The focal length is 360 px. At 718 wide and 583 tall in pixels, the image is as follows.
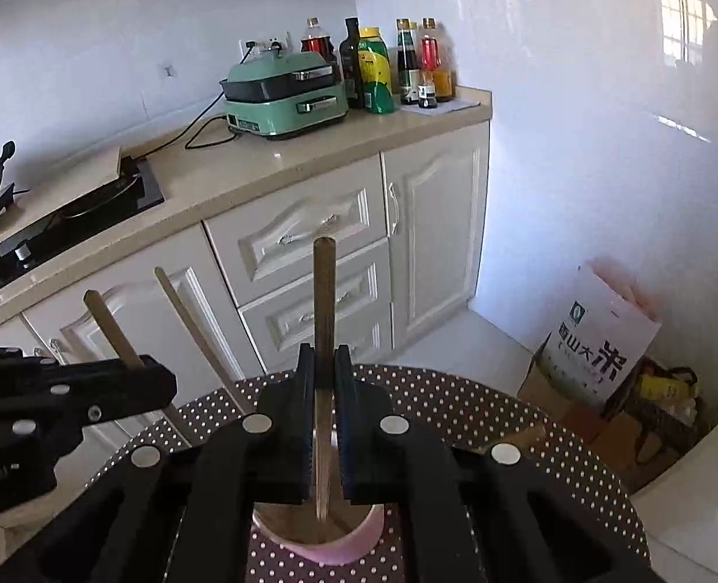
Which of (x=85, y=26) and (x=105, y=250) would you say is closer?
(x=105, y=250)

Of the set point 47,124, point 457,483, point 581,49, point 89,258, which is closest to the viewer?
point 457,483

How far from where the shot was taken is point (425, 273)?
3.437 ft

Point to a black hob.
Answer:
(49, 224)

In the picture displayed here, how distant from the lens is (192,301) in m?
0.643

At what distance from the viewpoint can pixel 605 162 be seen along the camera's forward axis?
2.158 feet

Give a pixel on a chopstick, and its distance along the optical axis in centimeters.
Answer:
(323, 293), 11.6 centimeters

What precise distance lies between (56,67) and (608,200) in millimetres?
1508

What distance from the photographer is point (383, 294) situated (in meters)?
0.978

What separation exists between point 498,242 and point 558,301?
0.889 feet

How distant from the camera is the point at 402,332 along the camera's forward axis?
44.83 inches

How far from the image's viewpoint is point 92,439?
645 millimetres

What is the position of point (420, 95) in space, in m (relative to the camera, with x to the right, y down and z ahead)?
(0.176, -0.516, 0.844)

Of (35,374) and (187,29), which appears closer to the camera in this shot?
(35,374)

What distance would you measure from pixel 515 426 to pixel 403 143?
64.2 centimetres

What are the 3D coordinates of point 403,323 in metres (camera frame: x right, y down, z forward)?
(0.139, 0.100, 1.115)

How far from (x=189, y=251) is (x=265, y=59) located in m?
0.475

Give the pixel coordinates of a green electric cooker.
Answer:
(284, 99)

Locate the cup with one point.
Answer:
(322, 538)

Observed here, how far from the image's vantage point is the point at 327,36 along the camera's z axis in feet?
2.865

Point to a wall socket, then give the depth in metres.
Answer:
(263, 43), 0.913 metres

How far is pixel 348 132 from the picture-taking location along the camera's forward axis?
74.9cm
